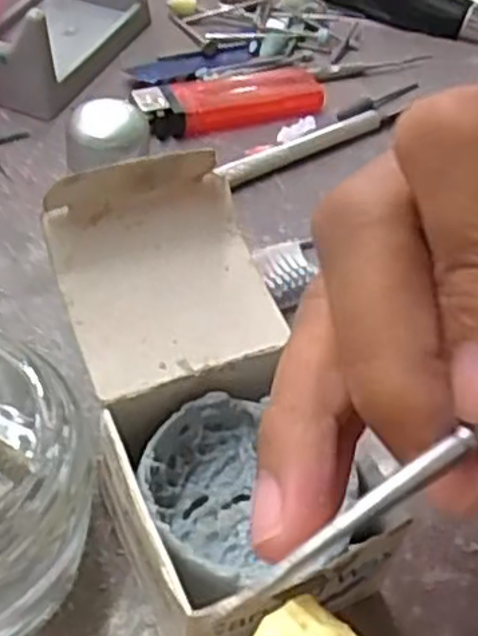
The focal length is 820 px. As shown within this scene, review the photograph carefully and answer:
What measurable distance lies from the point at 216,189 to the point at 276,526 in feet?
0.366

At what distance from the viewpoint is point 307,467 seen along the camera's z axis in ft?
0.451

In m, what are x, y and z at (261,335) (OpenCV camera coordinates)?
(0.006, 0.004, 0.212)

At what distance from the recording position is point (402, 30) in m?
0.398

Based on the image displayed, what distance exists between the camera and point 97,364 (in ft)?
0.650

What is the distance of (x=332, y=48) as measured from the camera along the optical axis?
1.243 feet

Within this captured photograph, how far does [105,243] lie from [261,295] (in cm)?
4.3

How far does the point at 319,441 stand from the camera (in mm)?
140

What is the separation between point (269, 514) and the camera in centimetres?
13.6

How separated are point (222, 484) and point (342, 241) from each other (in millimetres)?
94

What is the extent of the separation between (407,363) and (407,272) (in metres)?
0.015

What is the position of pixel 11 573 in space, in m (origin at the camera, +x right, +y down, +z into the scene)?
(-0.050, 0.055, 0.180)

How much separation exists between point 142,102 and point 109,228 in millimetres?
129

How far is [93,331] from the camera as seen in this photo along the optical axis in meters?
0.201

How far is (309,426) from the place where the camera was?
0.141 metres

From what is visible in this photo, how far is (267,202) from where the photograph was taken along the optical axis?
0.305 metres

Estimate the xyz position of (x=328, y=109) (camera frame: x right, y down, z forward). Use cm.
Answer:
(3.7, -8.8, 34.5)
